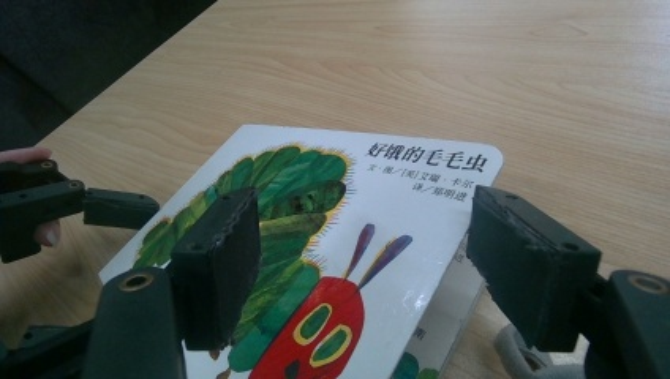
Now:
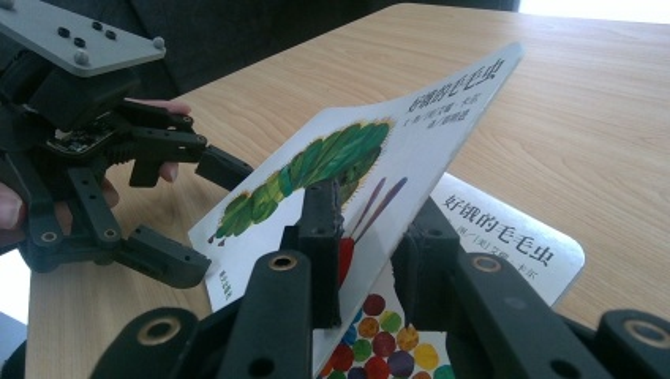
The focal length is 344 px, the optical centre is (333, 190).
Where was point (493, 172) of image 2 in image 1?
[402, 110]
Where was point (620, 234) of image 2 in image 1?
[531, 136]
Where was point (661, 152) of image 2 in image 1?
[550, 41]
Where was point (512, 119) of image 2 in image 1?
[409, 48]
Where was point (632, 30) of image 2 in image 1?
out of view
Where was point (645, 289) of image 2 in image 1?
[563, 184]
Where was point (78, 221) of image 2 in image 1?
out of view
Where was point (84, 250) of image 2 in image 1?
moved
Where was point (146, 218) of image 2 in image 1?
[50, 276]
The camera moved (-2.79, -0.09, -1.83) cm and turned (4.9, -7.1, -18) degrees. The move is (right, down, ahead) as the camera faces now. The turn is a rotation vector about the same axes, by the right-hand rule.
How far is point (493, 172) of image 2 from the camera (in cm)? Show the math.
Same point in image 1: (402, 110)
Lens distortion: small
Without the rotation = (402, 110) rotated by (-4.9, 7.1, 18) degrees = (463, 170)
Disparity in x = 463 − 493 = -30 px
Pixels from centre = 463 − 333 = 130 px
Depth = (focal length × move right − pixels from centre × move ahead) ÷ disparity = (344 × (-2.79) − 130 × (-1.83)) ÷ (-30) = (-959.76 − (-237.9)) ÷ (-30) = -721.86 ÷ (-30) = 24.1 cm
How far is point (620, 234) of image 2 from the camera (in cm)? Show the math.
Same point in image 1: (531, 136)
Lens distortion: small
Without the rotation = (531, 136) rotated by (-4.9, 7.1, 18) degrees = (594, 238)
Disparity in x = 594 − 620 = -26 px
Pixels from centre = 594 − 333 = 261 px
Depth = (focal length × move right − pixels from centre × move ahead) ÷ disparity = (344 × (-2.79) − 261 × (-1.83)) ÷ (-26) = (-959.76 − (-477.63)) ÷ (-26) = -482.13 ÷ (-26) = 18.5 cm
